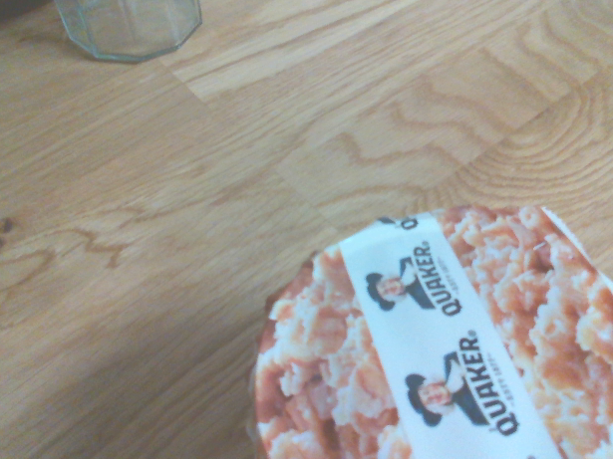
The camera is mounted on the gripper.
**Is pixel (210,410) or is pixel (511,61) the farther one from the camera?
[A] pixel (210,410) [B] pixel (511,61)**
B

**What's the range from the camera to pixel (44,425)?
[A] 4 inches [B] 9 inches [C] 2 inches**
B

**the depth at pixel (612,260)?
[A] 11 inches [B] 5 inches**
A

**Checking: how far is pixel (33,189) from my camera right now?
[A] 11 inches [B] 8 inches**
A

**distance from camera to pixel (312,148)?
[A] 8 inches [B] 12 inches**
B

**Depth estimate for pixel (171,144), please.
[A] 42 inches [B] 12 inches [C] 22 inches**
B

